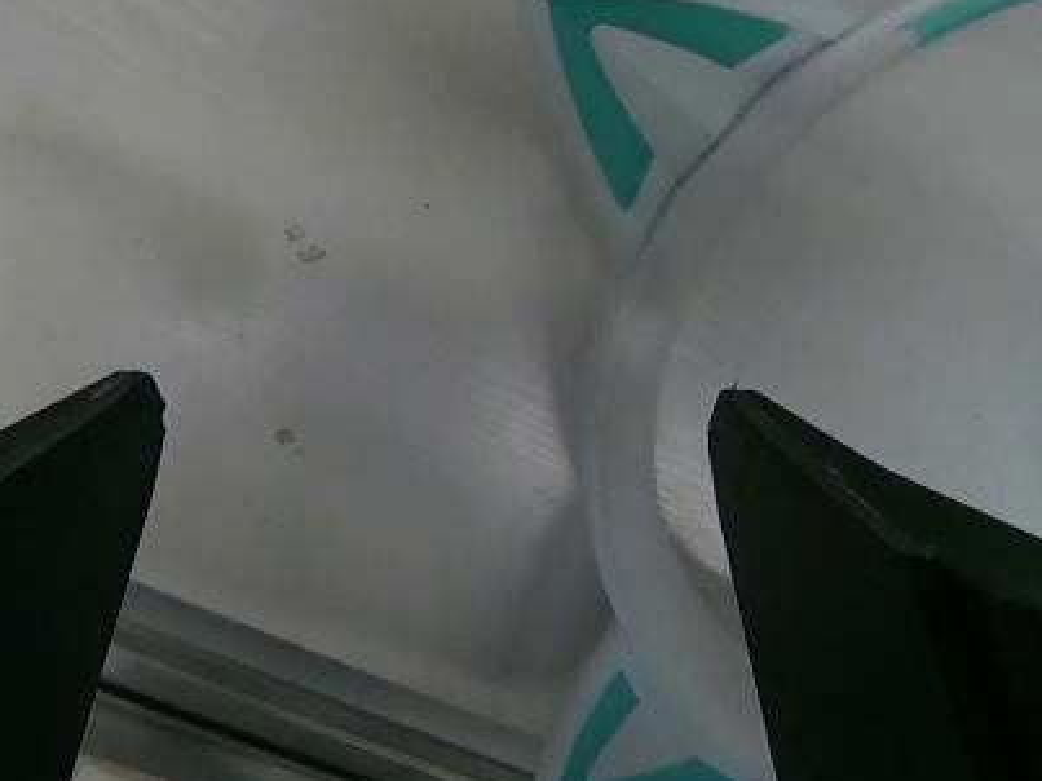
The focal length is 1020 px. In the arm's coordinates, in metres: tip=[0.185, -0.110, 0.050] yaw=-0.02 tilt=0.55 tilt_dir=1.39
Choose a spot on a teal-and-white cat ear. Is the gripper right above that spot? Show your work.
Teal-and-white cat ear: at (658, 53)
Spot straight below the gripper: (415, 297)
Offset right in the image ≈ 0.037 m
Offset up in the image ≈ 0.048 m
Image right, in the arm's axes = (cos(yaw), sin(yaw)) = (cos(-0.02), sin(-0.02)) = (1.000, -0.020)
Image up, in the arm's axes = (-sin(yaw), cos(yaw)) = (0.020, 1.000)
Move = offset right × image right + offset up × image up = 0.037 × (1.000, -0.020) + 0.048 × (0.020, 1.000) = (0.038, 0.047) m
Goal = tip + move = (0.185, -0.110) + (0.038, 0.047) = (0.223, -0.063) m
Distance to move = √(0.038² + 0.047²) = 0.060 m
Lined up (within 0.02 m)? 0.060 ≥ 0.02, so no
